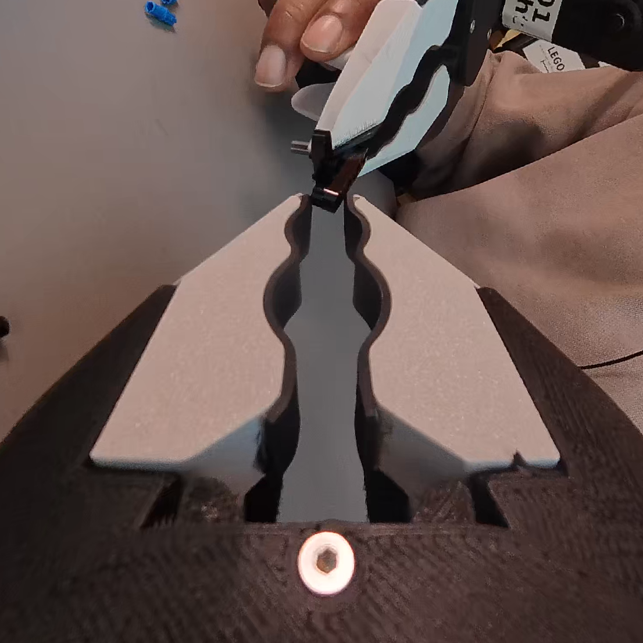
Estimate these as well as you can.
Question: What distance is point (54, 41) from the camera at, in cm? Digits only.
Answer: 14.0

Question: Work out how far point (583, 496) is from the camera's viewpoint. [cm] Digits only.
Answer: 6.4

Question: Tell me whether point (167, 38) is closer to the camera than point (424, 196). Return a boolean.
Answer: true

Question: In this picture, how far from the camera is point (522, 404), in cm? Digits only.
Answer: 7.5

Question: Which is closer to the camera if you compare point (329, 19) and point (477, 98)?
Answer: point (329, 19)

Question: What's the length of the vector from point (477, 98) to point (54, 41), in cm? Digits only.
Answer: 32.5

